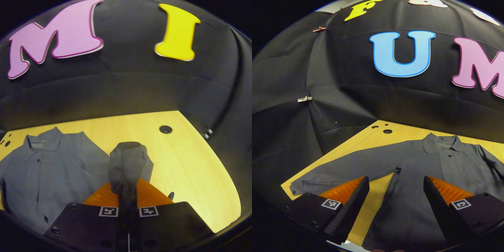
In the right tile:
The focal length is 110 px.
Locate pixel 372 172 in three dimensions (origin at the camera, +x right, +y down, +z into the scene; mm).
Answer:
(-22, 177, 344)

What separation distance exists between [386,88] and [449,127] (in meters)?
0.43

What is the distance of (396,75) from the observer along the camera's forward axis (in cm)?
49.6

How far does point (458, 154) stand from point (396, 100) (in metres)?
0.45

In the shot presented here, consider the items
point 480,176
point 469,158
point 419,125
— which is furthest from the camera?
point 419,125

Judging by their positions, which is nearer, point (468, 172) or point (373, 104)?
point (468, 172)

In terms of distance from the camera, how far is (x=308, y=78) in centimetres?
60.3

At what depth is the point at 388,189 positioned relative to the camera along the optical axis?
0.899 feet

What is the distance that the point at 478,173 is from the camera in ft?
0.80

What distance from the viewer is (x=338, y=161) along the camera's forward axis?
397mm

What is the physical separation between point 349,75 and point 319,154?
675mm

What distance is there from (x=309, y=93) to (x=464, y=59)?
92.2cm

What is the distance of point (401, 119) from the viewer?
65.8 centimetres

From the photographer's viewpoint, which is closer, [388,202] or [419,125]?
[388,202]

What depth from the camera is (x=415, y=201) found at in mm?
222

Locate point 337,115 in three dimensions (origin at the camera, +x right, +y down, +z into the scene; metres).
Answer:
(-0.295, -0.082, 0.780)

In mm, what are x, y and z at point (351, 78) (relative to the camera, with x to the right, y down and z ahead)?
(-176, -337, 641)

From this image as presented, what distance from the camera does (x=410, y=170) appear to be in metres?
0.33

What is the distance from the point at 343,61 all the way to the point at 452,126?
797 mm

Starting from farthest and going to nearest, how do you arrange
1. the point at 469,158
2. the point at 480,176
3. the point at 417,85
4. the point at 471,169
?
the point at 417,85 → the point at 469,158 → the point at 471,169 → the point at 480,176

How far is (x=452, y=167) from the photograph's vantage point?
31.3 cm

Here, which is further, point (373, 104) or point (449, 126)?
point (373, 104)

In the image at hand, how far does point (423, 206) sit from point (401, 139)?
0.39 m
